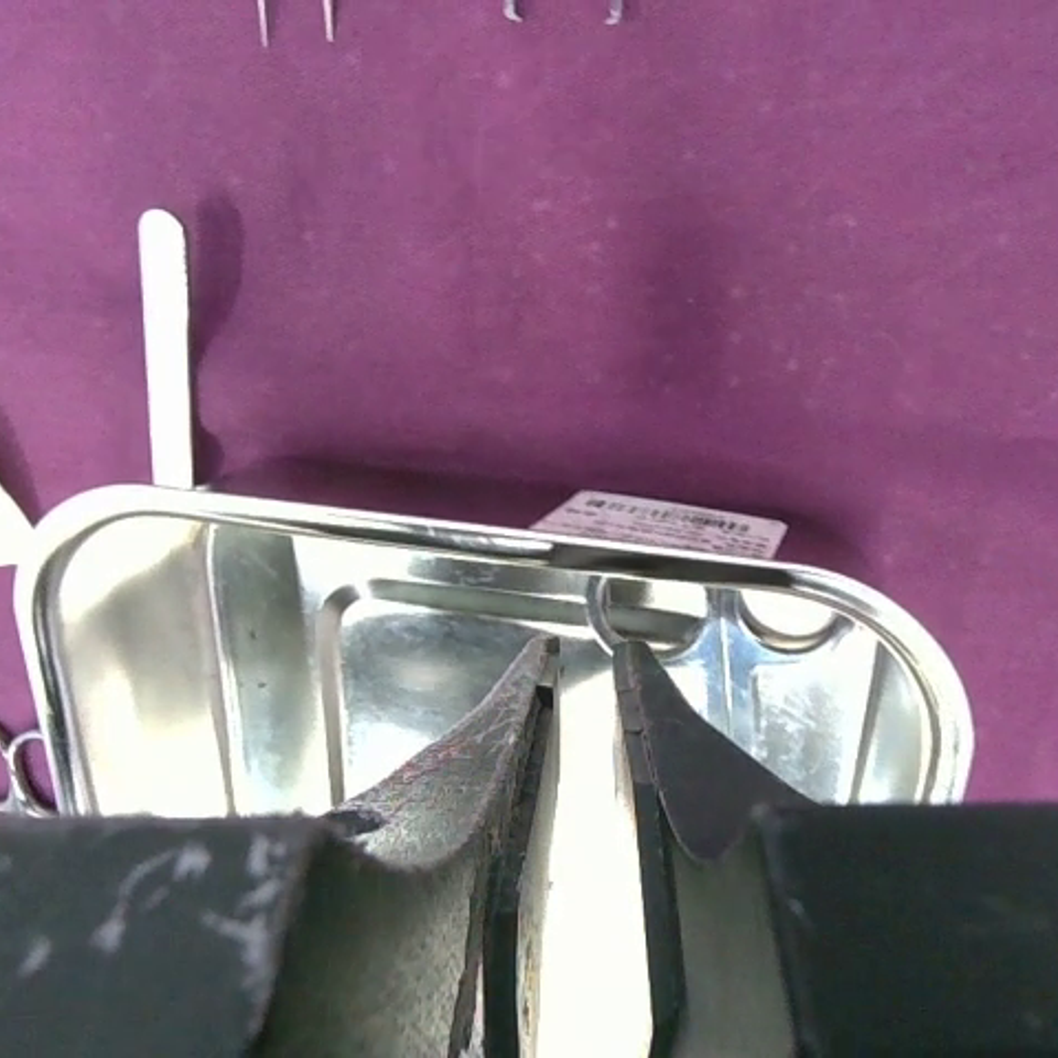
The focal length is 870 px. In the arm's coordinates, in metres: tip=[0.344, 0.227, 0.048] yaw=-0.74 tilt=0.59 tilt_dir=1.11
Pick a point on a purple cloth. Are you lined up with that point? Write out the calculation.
Purple cloth: pixel (935, 285)
Spot straight below the gripper: (614, 597)
Error right in the picture ≈ 0.054 m
Error up in the picture ≈ 0.062 m
Picture right, in the arm's axes = (cos(yaw), sin(yaw)) = (cos(-0.74), sin(-0.74)) = (0.738, -0.674)
Picture up, in the arm's axes = (-sin(yaw), cos(yaw)) = (0.674, 0.738)
Move = error right × picture right + error up × picture up = 0.054 × (0.738, -0.674) + 0.062 × (0.674, 0.738) = (0.082, 0.009) m
New position = tip + move = (0.344, 0.227) + (0.082, 0.009) = (0.426, 0.236) m
Distance to move = √(0.082² + 0.009²) = 0.082 m
Lined up (within 0.02 m)? 0.082 ≥ 0.02, so no
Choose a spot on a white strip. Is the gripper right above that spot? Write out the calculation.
White strip: pixel (162, 236)
Spot straight below the gripper: (614, 597)
Error right in the picture ≈ -0.084 m
Error up in the picture ≈ 0.068 m
Picture right, in the arm's axes = (cos(yaw), sin(yaw)) = (cos(-0.74), sin(-0.74)) = (0.738, -0.674)
Picture up, in the arm's axes = (-sin(yaw), cos(yaw)) = (0.674, 0.738)
Move = error right × picture right + error up × picture up = -0.084 × (0.738, -0.674) + 0.068 × (0.674, 0.738) = (-0.016, 0.107) m
New position = tip + move = (0.344, 0.227) + (-0.016, 0.107) = (0.328, 0.334) m
Distance to move = √((-0.016)² + 0.107²) = 0.108 m
Lined up (within 0.02 m)? 0.108 ≥ 0.02, so no
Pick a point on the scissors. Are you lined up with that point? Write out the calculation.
Scissors: pixel (9, 743)
Spot straight below the gripper: (614, 597)
Error right in the picture ≈ -0.158 m
Error up in the picture ≈ -0.055 m
Picture right, in the arm's axes = (cos(yaw), sin(yaw)) = (cos(-0.74), sin(-0.74)) = (0.738, -0.674)
Picture up, in the arm's axes = (-sin(yaw), cos(yaw)) = (0.674, 0.738)
Move = error right × picture right + error up × picture up = -0.158 × (0.738, -0.674) + (-0.055) × (0.674, 0.738) = (-0.154, 0.066) m
New position = tip + move = (0.344, 0.227) + (-0.154, 0.066) = (0.190, 0.293) m
Distance to move = √((-0.154)² + 0.066²) = 0.168 m
Lined up (within 0.02 m)? 0.168 ≥ 0.02, so no
